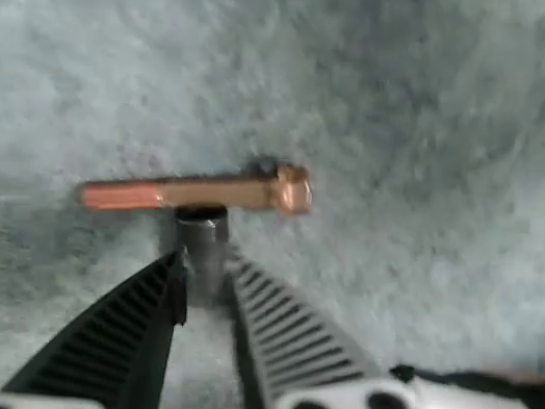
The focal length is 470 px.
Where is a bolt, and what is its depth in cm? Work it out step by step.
Pixel: (196, 194)
Endpoints: (89, 182), (310, 189)
Span in the image = √((310 - 89)² + (189 - 182)²) = 221 px
Physical span ≈ 7.5 cm
Distance = focal length · physical span / span in the image = 470 · 7.5 / 221 = 16.0 cm
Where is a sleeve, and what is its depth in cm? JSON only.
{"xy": [202, 239], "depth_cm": 13.6}
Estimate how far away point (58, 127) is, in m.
0.155
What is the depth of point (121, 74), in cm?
14.8
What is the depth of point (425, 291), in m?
0.172
